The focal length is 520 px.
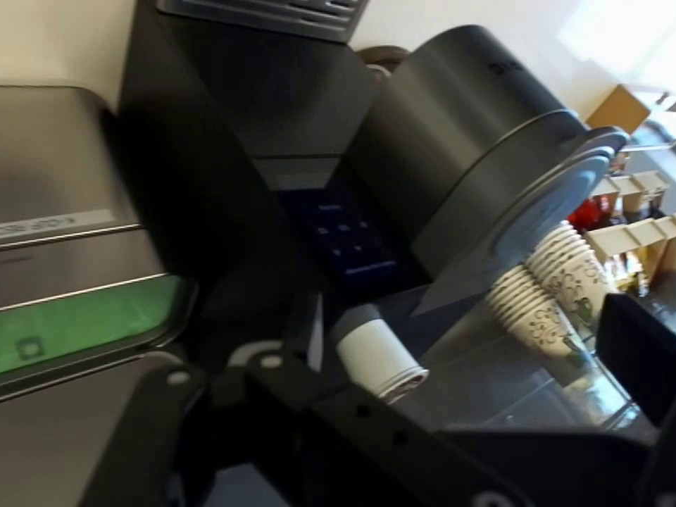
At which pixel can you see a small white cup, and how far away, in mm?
(378, 351), 321 mm

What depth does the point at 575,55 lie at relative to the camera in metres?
0.851

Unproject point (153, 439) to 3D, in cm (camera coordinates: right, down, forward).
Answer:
(-3.2, 3.2, 9.1)

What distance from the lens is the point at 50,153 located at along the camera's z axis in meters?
0.404

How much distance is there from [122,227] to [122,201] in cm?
2.5

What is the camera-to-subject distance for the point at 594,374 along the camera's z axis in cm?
90.8

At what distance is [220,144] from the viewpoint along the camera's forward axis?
1.208ft

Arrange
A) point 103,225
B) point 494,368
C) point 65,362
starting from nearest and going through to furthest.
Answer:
point 103,225 < point 65,362 < point 494,368

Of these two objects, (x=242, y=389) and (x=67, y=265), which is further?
(x=67, y=265)

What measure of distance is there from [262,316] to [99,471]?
11.22 inches

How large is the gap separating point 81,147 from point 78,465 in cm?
24.7

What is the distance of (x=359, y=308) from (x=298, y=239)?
5.7 centimetres

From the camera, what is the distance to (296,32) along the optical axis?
1.593 ft

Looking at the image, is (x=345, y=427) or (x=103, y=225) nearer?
(x=345, y=427)

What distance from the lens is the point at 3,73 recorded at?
428mm

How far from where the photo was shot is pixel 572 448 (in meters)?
0.089

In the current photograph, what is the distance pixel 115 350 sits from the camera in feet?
1.471

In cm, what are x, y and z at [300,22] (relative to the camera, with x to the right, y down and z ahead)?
(-3.4, -21.4, 48.2)
